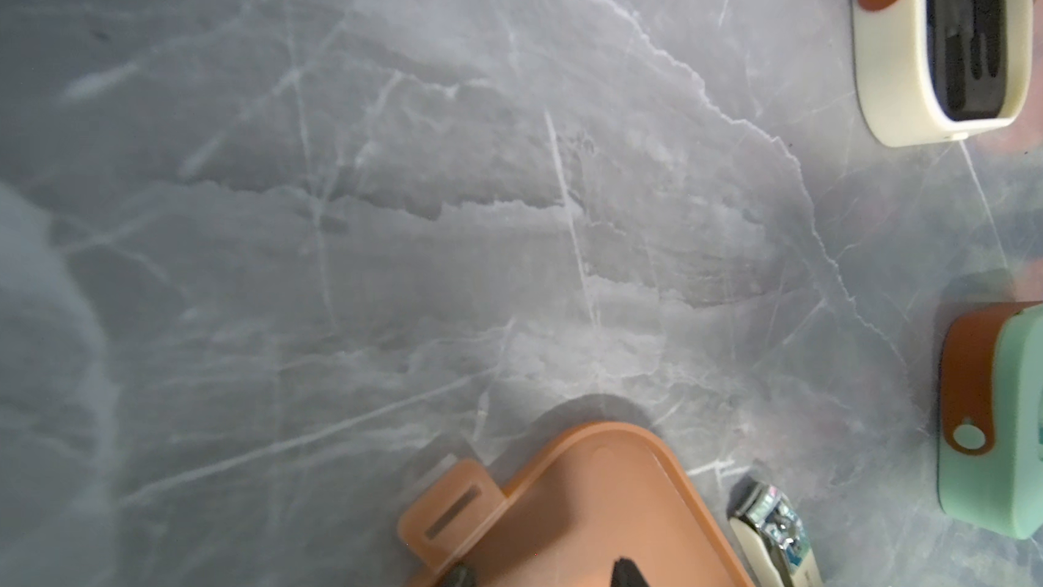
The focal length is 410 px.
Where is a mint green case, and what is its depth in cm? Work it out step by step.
Location: (1002, 490)
Edge pixels: (1001, 533), (1024, 310)
Apparent size = sqrt((1024 - 1001)**2 + (533 - 310)**2) = 224 px
True size ~ 10.1 cm
Distance from the camera = focal length * true size / apparent size = 410 * 10.1 / 224 = 18.5 cm
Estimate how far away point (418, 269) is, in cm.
8.6
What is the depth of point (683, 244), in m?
0.12
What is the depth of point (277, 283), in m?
0.07
